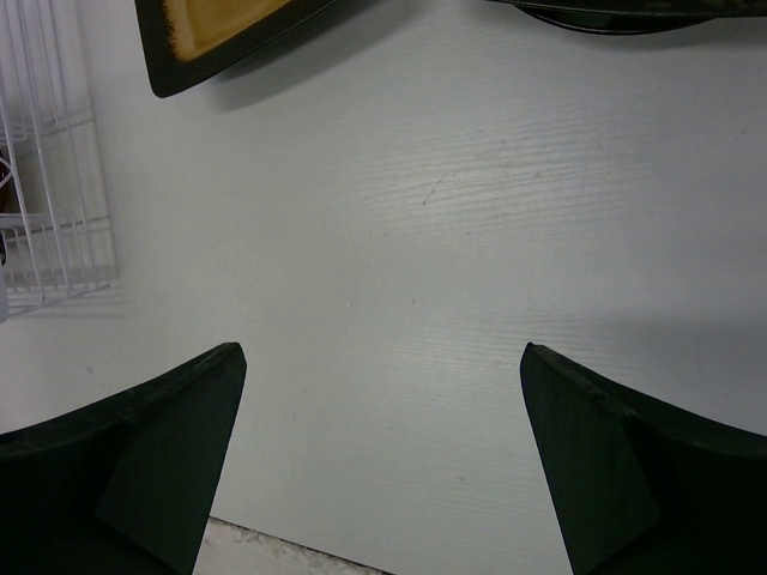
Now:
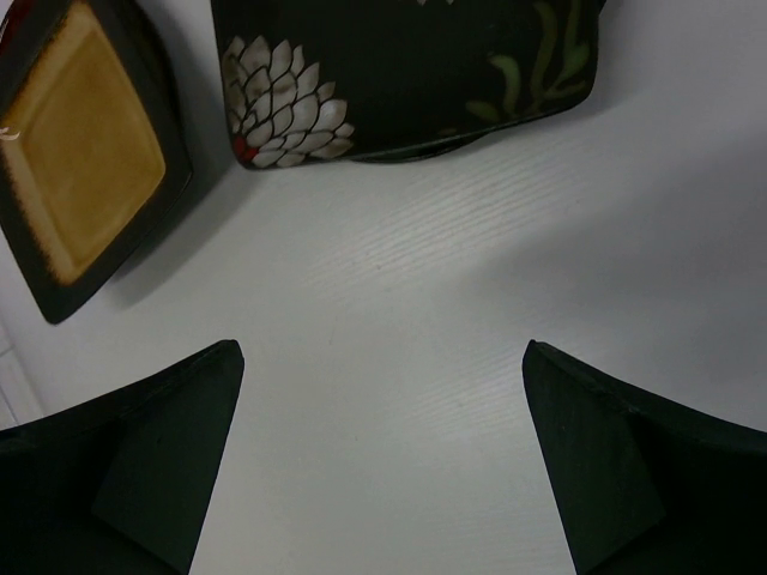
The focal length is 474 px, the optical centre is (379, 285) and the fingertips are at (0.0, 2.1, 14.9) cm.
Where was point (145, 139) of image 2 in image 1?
out of view
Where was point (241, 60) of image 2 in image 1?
out of view
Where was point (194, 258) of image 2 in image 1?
[317, 77]
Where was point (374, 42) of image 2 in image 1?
out of view
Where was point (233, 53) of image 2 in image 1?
out of view
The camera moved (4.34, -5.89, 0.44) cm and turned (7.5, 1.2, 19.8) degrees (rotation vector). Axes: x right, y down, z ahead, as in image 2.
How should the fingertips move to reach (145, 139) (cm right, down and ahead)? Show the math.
In image 1: out of view, so can't triangulate
Estimated depth ≈ 30.9 cm
Right of the camera ≈ -15.4 cm
Down from the camera ≈ -9.6 cm
Offset = (right, down, depth) - fingertips = (-15.4, -9.6, 30.9) - (0.0, 2.1, 14.9) = (-15.4, -11.7, 16.0) cm
Between the fingers? no
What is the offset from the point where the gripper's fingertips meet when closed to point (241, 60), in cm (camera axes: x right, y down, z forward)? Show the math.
In image 1: out of view, so can't triangulate
Estimated depth ≈ 26.4 cm
Right of the camera ≈ -7.8 cm
Down from the camera ≈ -12.7 cm
Offset = (right, down, depth) - fingertips = (-7.8, -12.7, 26.4) - (0.0, 2.1, 14.9) = (-7.8, -14.8, 11.5) cm
Between the fingers? no
